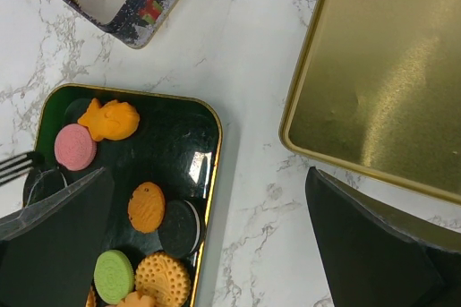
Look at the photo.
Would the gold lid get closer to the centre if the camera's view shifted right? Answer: Yes.
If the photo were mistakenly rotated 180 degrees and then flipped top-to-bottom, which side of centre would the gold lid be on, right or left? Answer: Left.
